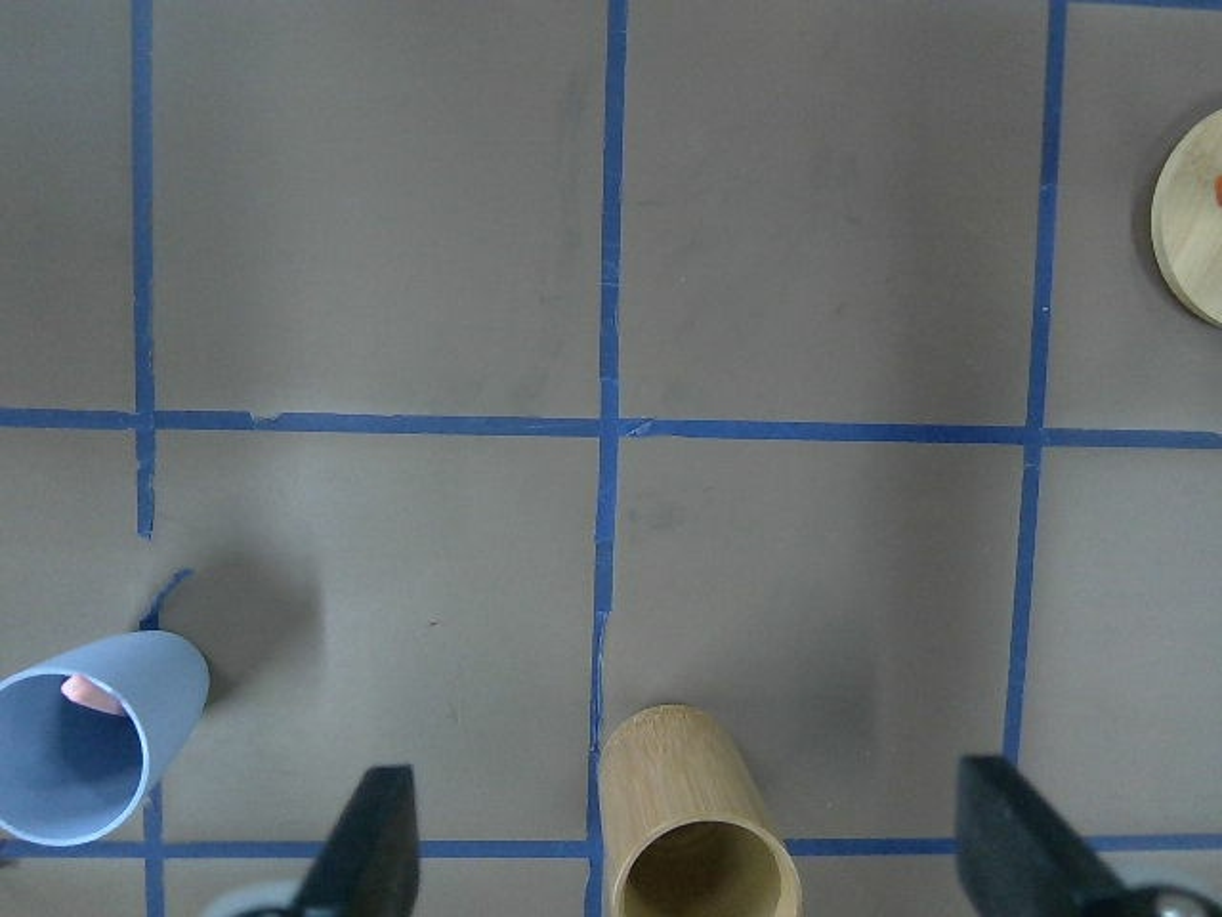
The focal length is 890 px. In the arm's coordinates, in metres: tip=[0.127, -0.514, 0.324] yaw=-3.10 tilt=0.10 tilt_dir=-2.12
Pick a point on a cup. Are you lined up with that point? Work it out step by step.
Cup: pixel (86, 751)
Spot straight below the gripper: (606, 547)
Error right in the picture ≈ -0.263 m
Error up in the picture ≈ -0.091 m
Picture right, in the arm's axes = (cos(yaw), sin(yaw)) = (cos(-3.10), sin(-3.10)) = (-0.999, -0.042)
Picture up, in the arm's axes = (-sin(yaw), cos(yaw)) = (0.042, -0.999)
Move = error right · picture right + error up · picture up = -0.263 · (-0.999, -0.042) + (-0.091) · (0.042, -0.999) = (0.259, 0.102) m
New position = tip + move = (0.127, -0.514) + (0.259, 0.102) = (0.386, -0.412) m
Distance to move = √(0.259² + 0.102²) = 0.278 m
Lined up (within 0.02 m)? 0.278 ≥ 0.02, so no
